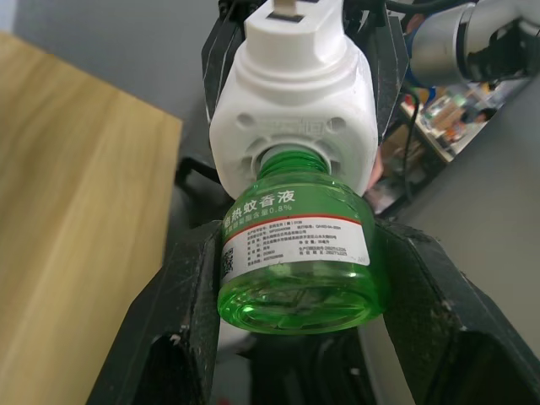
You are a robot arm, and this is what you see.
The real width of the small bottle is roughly 34 mm.
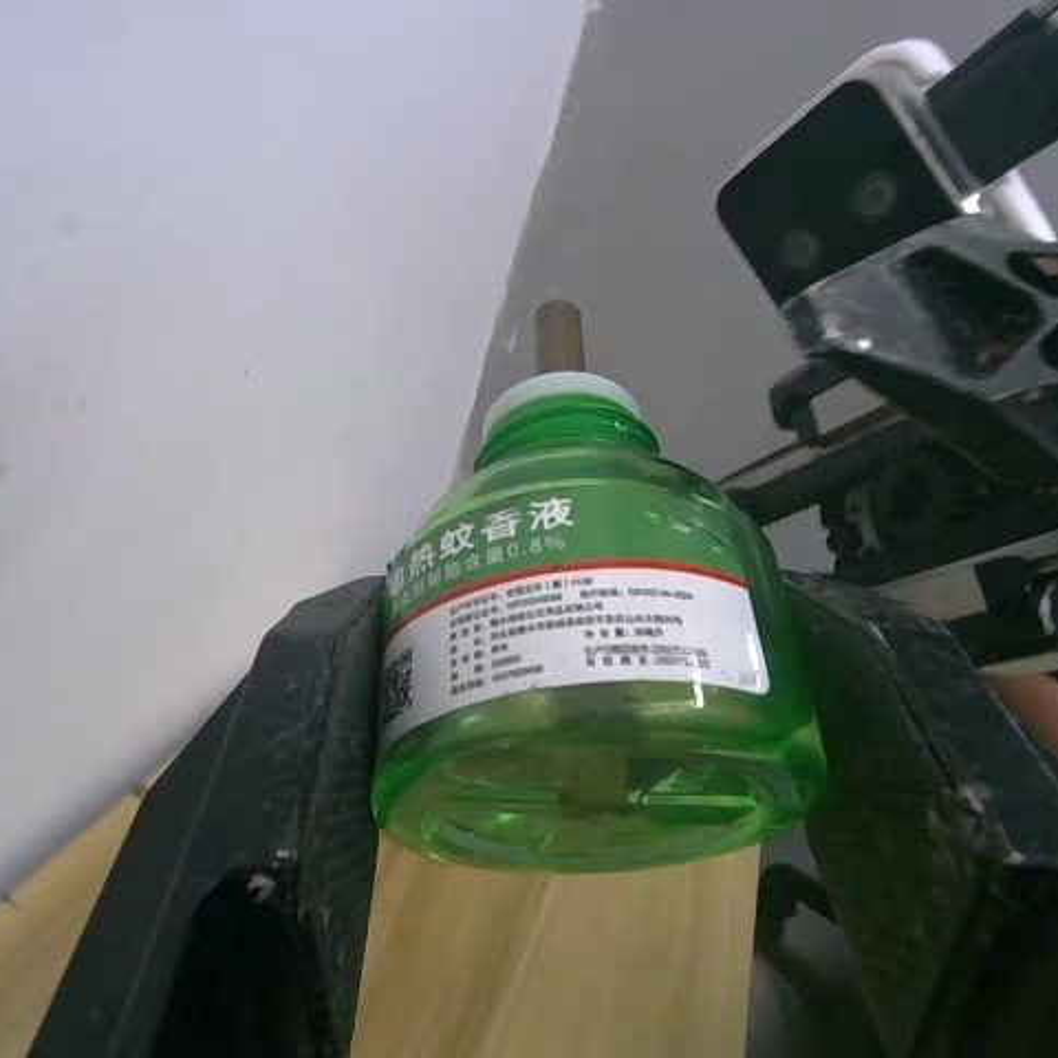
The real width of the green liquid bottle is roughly 38 mm.
